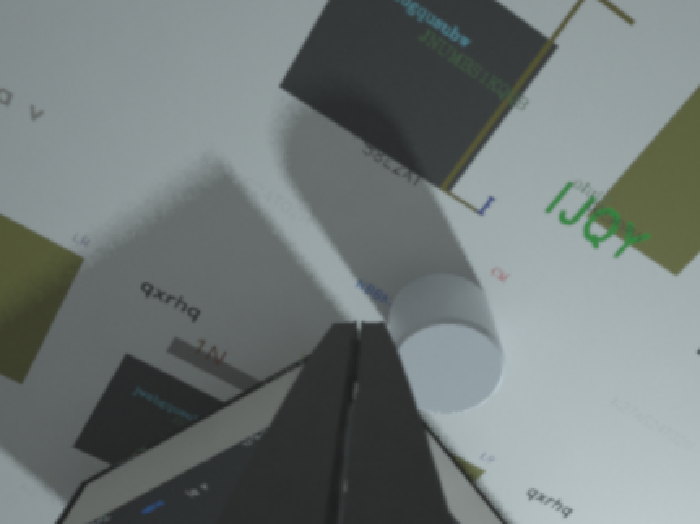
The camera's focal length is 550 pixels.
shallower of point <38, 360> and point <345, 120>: Point <345, 120>.
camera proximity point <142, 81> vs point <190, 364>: Point <142, 81>.
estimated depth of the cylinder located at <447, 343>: 17 cm.
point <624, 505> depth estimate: 23 cm.
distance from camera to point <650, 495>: 23 cm.
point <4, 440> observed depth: 24 cm.
